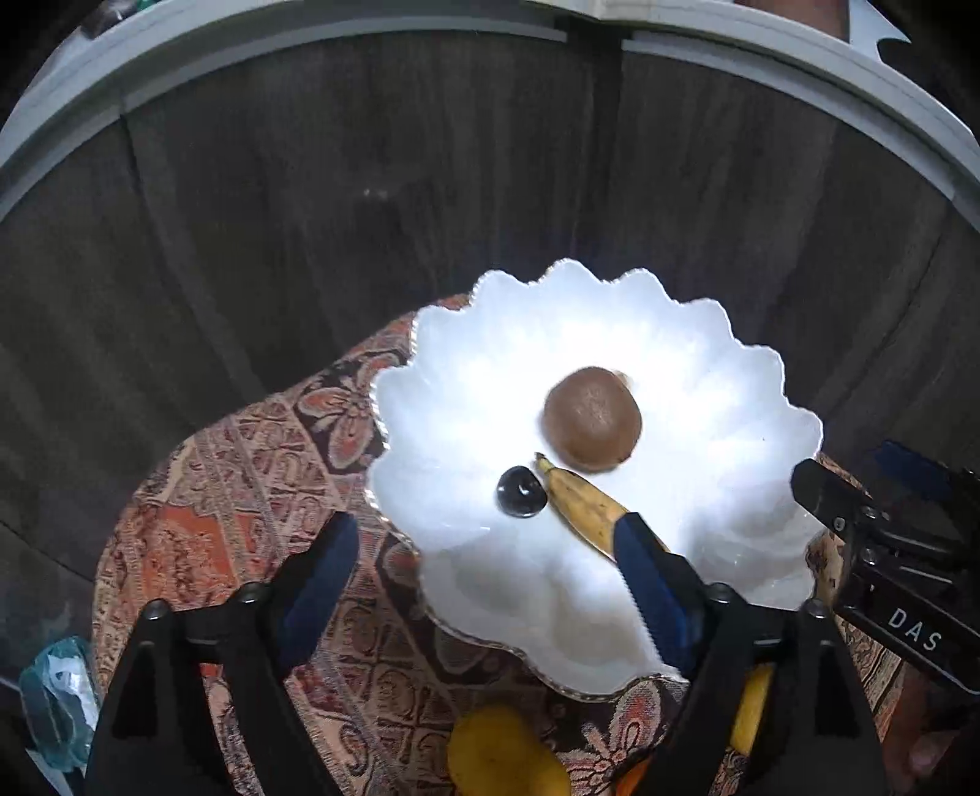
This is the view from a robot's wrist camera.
<question>Does hugging the left side of the frame give more or less clearance from the scalloped white bowl at x=705, y=476 than hugging the right side?</question>
<answer>More.</answer>
<question>A person stands in front of the camera, facing it. Which of their hands, right or left, is farther from the scalloped white bowl at x=705, y=476?</question>
<answer>Right.</answer>
